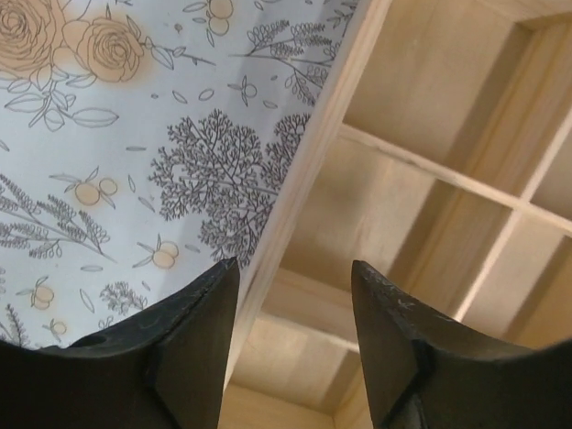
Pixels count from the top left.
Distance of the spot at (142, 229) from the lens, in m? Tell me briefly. It's roughly 0.197 meters from the lens.
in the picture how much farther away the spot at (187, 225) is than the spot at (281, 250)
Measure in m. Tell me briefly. That's about 0.052 meters.
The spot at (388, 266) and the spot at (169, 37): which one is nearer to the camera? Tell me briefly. That would be the spot at (169, 37).
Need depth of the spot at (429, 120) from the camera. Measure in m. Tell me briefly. Close to 0.185 meters.
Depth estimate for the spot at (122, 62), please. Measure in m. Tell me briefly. Its depth is about 0.177 meters.
